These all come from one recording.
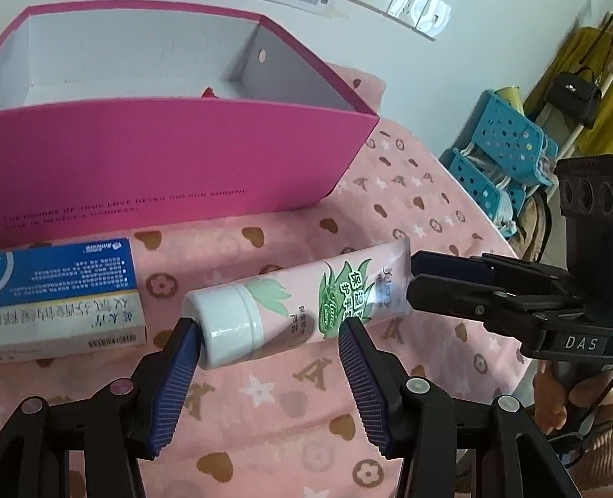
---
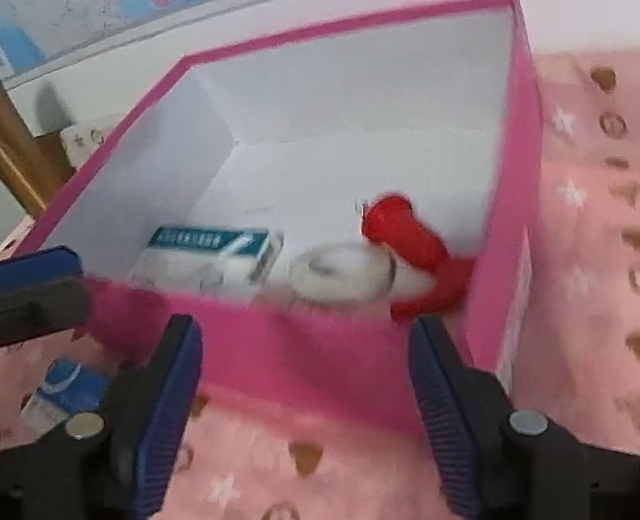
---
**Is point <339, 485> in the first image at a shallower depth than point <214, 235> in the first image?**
Yes

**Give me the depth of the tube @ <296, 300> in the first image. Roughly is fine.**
I'd say 13 cm.

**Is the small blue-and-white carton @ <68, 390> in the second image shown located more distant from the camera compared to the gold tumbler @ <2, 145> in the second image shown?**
No

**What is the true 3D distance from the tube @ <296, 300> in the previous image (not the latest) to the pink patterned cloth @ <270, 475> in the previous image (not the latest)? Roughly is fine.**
About 10 cm apart.

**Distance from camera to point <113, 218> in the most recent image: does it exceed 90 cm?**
No

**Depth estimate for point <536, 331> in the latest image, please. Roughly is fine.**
I'd say 24 cm.

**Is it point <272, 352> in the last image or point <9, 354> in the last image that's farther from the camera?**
It's point <9, 354> in the last image.

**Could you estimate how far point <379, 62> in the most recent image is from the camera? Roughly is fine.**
Maybe 35 cm.

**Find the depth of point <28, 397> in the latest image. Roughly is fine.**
35 cm from the camera.

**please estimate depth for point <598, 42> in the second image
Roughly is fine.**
Approximately 30 cm.

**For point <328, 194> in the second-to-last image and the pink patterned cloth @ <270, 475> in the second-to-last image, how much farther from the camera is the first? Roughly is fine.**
Around 16 cm deeper.

